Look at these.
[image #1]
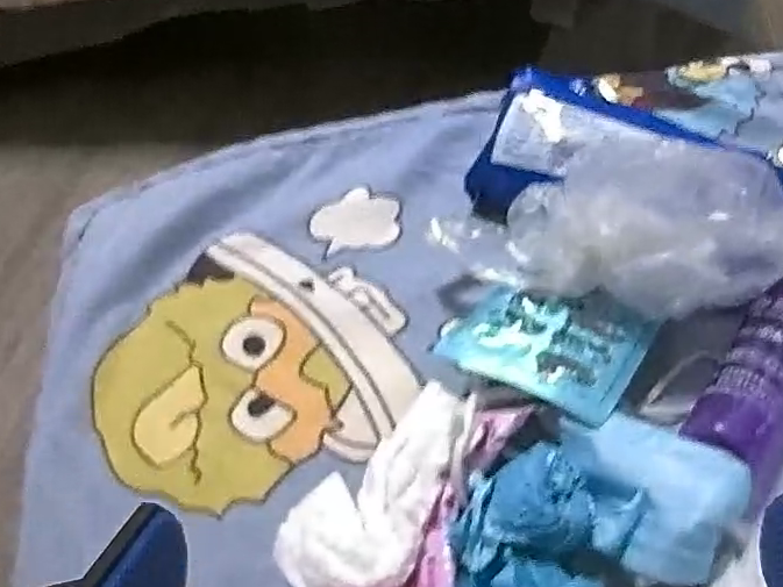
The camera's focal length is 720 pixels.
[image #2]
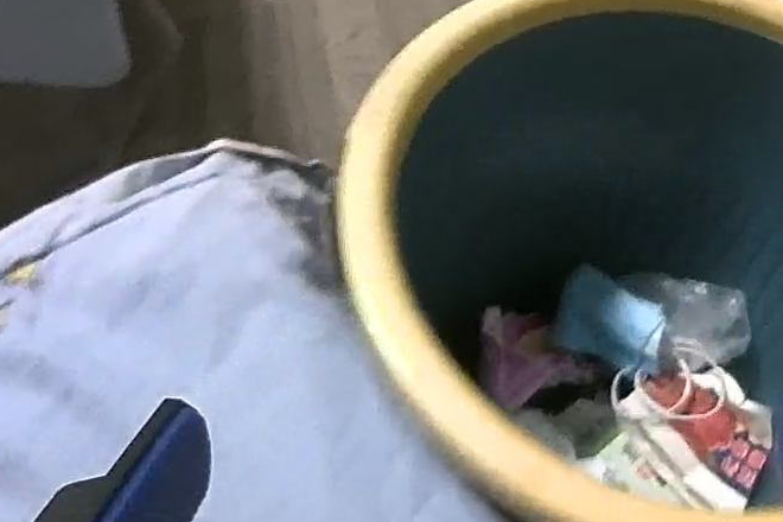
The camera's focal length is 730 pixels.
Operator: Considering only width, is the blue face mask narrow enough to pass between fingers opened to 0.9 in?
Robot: no
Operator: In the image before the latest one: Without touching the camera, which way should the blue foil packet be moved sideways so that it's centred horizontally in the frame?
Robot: left
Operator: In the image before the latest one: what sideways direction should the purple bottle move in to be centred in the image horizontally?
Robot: left
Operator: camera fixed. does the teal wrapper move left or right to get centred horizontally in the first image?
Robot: left
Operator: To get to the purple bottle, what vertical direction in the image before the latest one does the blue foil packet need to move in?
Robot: down
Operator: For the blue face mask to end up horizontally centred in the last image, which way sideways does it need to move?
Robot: left
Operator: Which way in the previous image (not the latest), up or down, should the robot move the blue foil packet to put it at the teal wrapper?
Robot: down
